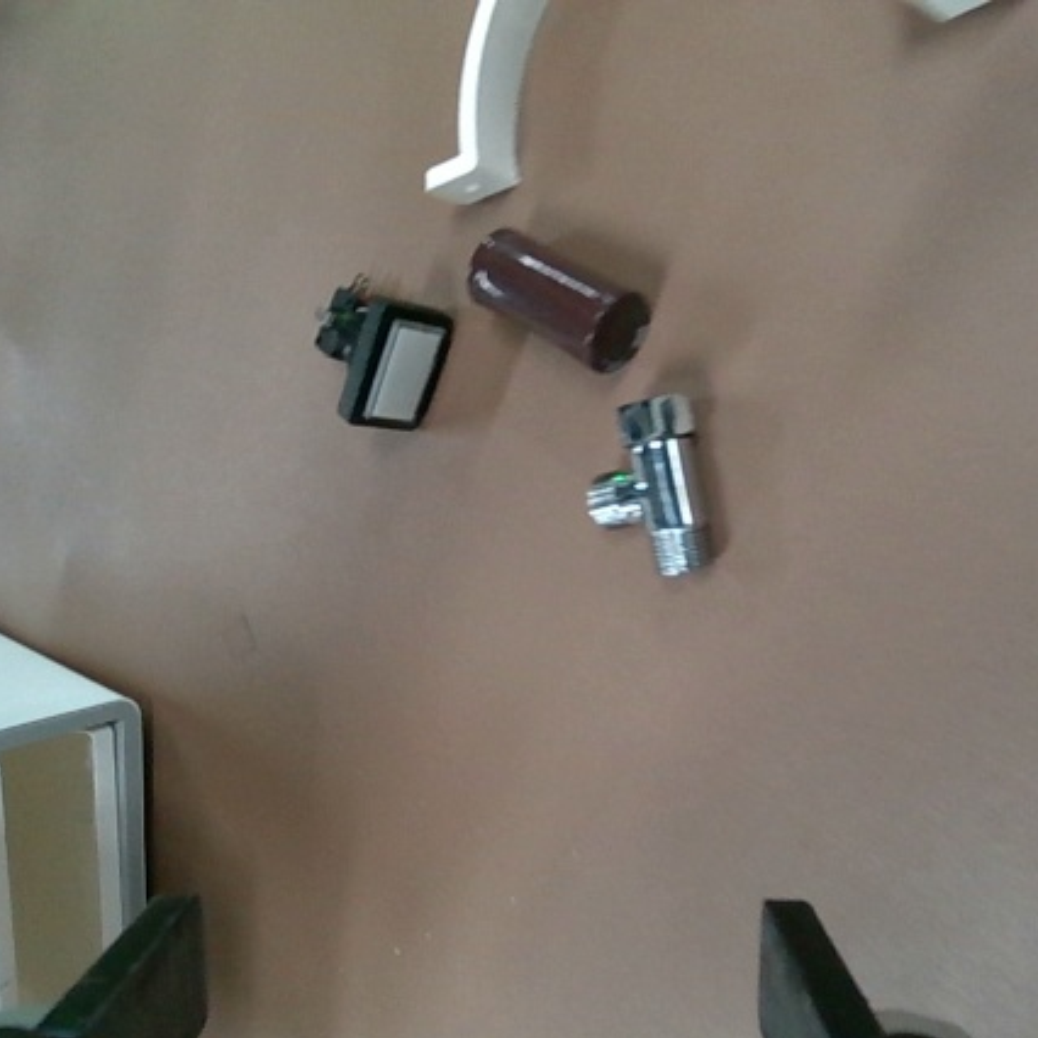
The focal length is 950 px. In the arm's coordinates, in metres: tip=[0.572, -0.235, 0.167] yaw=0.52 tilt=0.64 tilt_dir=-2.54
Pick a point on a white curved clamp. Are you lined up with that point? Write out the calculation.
White curved clamp: pixel (481, 171)
Going straight down, the gripper lands at: (832, 726)
Error right in the picture ≈ -0.126 m
Error up in the picture ≈ 0.189 m
Picture right, in the arm's axes = (cos(yaw), sin(yaw)) = (cos(0.52), sin(0.52)) = (0.868, 0.497)
Picture up, in the arm's axes = (-sin(yaw), cos(yaw)) = (-0.497, 0.868)
Move = error right × picture right + error up × picture up = -0.126 × (0.868, 0.497) + 0.189 × (-0.497, 0.868) = (-0.203, 0.101) m
Target = tip + move = (0.572, -0.235) + (-0.203, 0.101) = (0.369, -0.134) m
Distance to move = √((-0.203)² + 0.101²) = 0.227 m
Lined up (within 0.02 m)? 0.227 ≥ 0.02, so no
